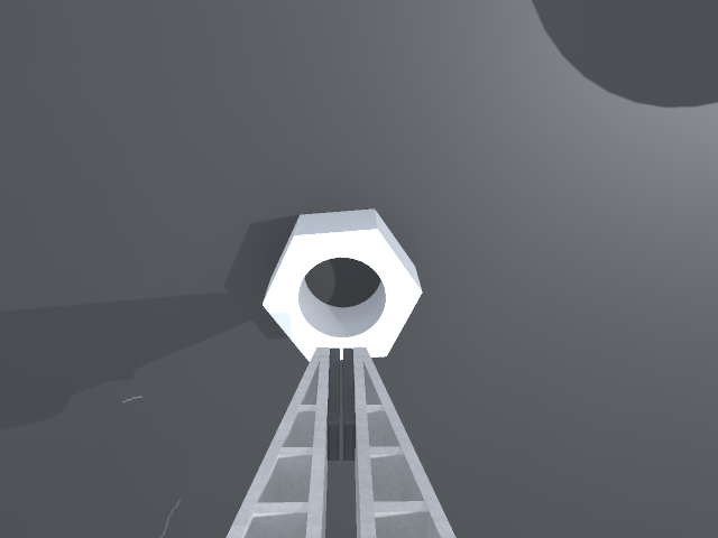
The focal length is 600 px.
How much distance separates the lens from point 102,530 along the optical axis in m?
0.22

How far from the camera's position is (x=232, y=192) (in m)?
0.18

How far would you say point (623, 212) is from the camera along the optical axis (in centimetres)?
18.0

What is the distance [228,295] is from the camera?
0.19 metres

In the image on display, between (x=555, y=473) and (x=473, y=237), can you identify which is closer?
(x=473, y=237)

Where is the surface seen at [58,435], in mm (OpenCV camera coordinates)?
(-102, 57, 206)

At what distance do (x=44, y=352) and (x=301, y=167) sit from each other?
104 millimetres

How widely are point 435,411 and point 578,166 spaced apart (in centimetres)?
9.2

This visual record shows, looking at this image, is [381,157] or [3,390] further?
[3,390]

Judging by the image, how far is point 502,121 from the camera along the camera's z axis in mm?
170

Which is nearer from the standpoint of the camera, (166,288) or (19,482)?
(166,288)

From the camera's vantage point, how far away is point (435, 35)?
0.16 m

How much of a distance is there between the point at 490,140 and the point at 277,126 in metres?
0.06

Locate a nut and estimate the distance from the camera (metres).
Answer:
(330, 321), 0.179 metres

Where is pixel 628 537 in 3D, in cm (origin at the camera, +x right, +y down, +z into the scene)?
(10.1, 10.0, 22.5)

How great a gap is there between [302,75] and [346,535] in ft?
0.53

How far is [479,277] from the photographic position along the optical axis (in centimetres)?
18.7

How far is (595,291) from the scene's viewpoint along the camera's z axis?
18.9cm
